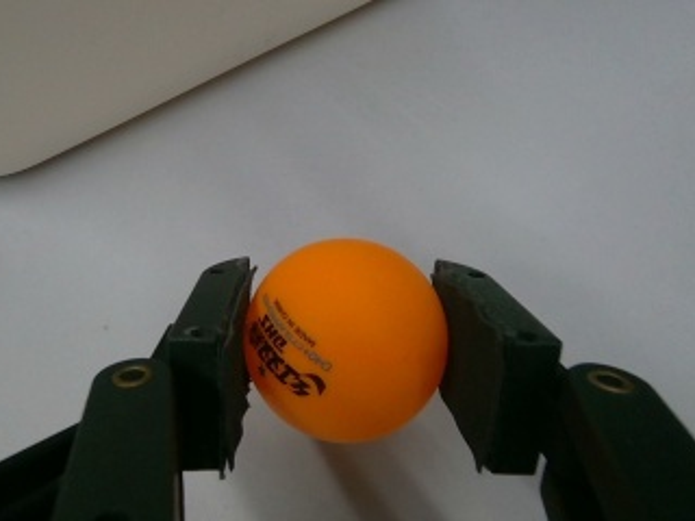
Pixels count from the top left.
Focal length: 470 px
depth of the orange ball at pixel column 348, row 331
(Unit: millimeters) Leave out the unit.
69
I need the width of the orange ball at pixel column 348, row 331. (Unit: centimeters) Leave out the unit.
3.2
